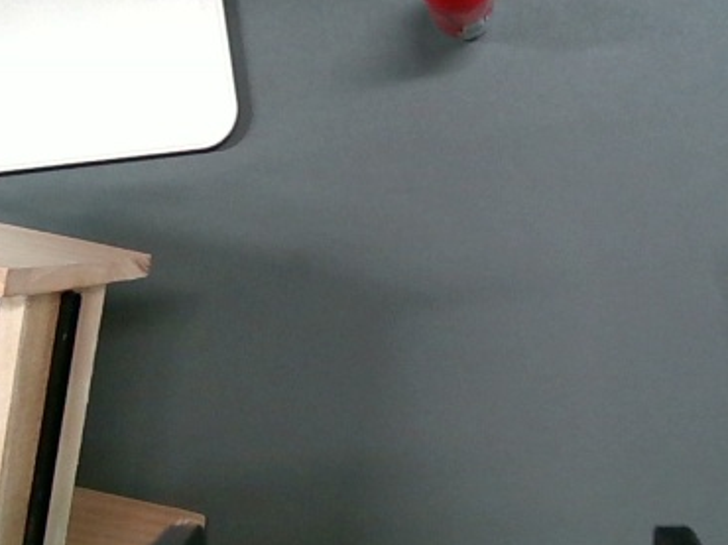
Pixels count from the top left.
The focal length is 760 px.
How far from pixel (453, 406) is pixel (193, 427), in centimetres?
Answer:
23.5 cm
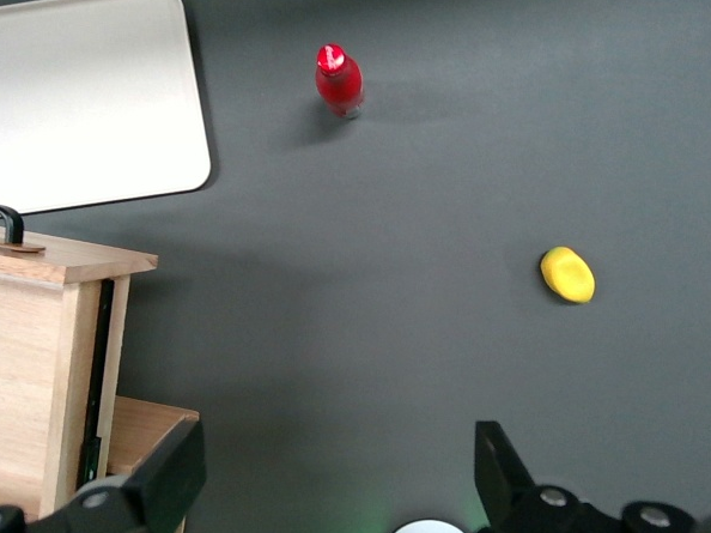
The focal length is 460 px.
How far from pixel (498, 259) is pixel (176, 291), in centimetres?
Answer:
46.5 cm
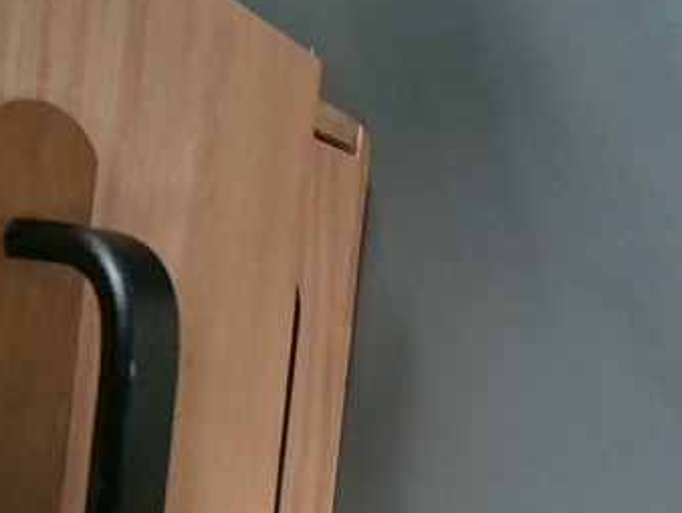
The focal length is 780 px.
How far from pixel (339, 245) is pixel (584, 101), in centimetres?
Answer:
13.3 cm
